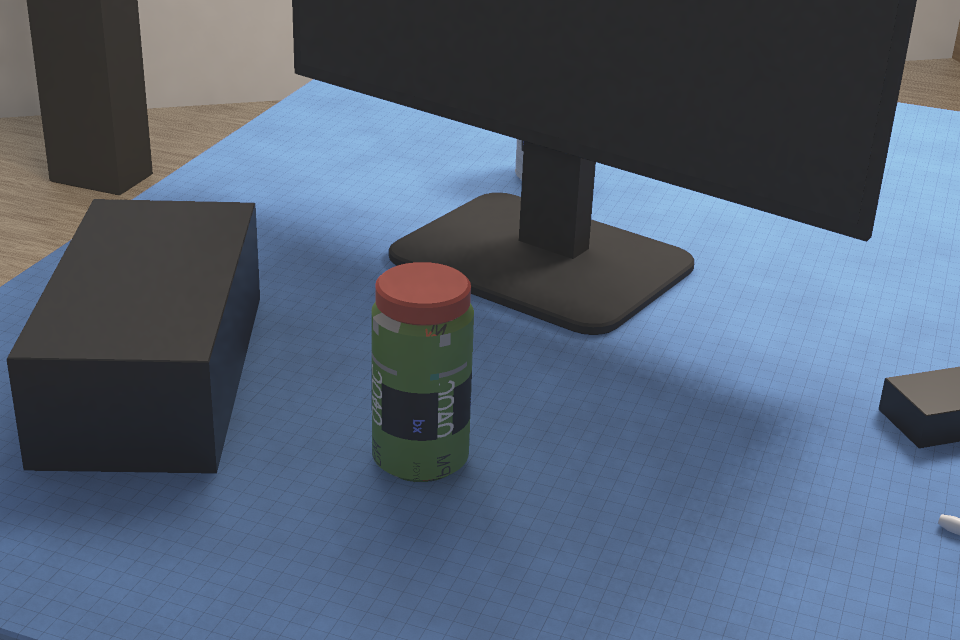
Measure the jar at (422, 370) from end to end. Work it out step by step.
Physical size ≈ 13.9 cm
Edge pixels: (422, 262), (422, 481)
Size in the image = 481 − 262 = 219 px
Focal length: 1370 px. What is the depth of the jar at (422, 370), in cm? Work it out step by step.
Distance = focal length × physical size ÷ size in the image = 1370 × 13.9 ÷ 219 = 87.0 cm
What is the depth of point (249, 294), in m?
1.021
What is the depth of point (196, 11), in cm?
339.3
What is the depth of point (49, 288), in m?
0.914
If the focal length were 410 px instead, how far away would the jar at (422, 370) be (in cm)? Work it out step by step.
Distance = focal length × physical size ÷ size in the image = 410 × 13.9 ÷ 219 = 26.0 cm
